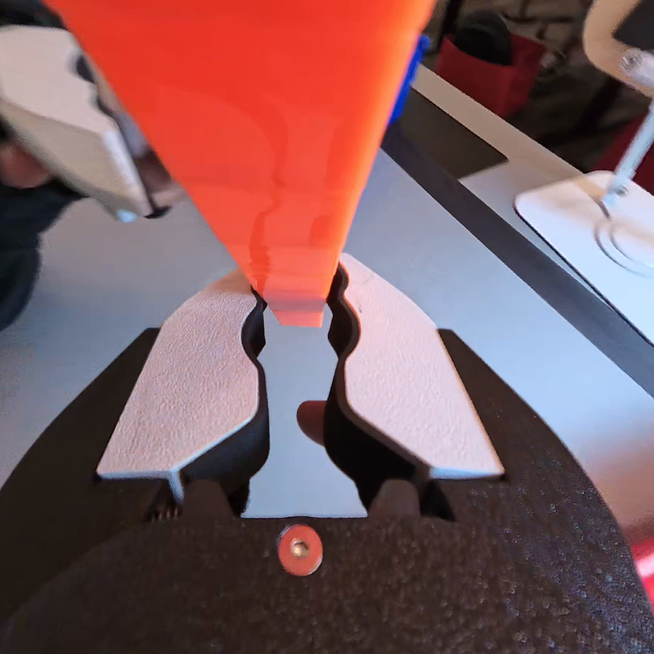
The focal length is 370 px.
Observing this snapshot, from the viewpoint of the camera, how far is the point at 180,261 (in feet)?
1.216

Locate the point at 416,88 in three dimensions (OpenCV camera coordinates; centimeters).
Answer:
(13.8, -38.0, 56.9)

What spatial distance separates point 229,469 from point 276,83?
0.064 metres

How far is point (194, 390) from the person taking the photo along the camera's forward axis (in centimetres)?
7.7

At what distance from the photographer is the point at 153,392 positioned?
0.076 meters

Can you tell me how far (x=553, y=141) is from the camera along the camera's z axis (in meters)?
1.747

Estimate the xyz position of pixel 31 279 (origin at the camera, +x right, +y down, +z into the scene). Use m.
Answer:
(-0.286, -0.046, 0.335)

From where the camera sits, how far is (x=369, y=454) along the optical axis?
7.2 centimetres

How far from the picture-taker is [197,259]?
1.224ft

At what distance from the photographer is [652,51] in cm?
29.6

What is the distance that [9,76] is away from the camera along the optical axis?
9.6cm

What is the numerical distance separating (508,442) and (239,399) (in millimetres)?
51

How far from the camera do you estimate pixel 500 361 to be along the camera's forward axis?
0.341 m

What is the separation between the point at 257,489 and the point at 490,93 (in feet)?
6.547

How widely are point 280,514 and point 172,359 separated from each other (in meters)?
0.222

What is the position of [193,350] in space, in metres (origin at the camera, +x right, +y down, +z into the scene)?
(-0.032, 0.005, 0.086)
